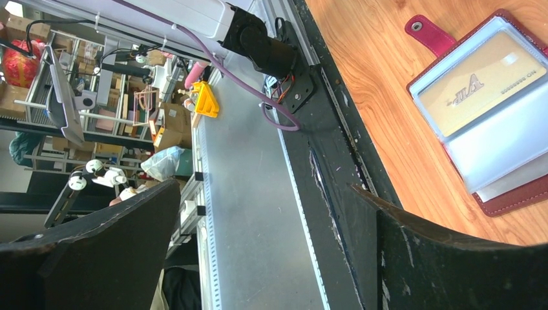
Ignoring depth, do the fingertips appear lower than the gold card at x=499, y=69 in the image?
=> Yes.
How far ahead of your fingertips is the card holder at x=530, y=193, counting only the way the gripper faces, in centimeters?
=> The card holder at x=530, y=193: 3.1 cm.
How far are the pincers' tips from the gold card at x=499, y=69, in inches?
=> About 9.3 in straight-line.
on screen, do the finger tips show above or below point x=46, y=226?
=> In the picture, the finger tips are above point x=46, y=226.
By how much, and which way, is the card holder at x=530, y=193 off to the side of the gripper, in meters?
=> It's 0.206 m right.
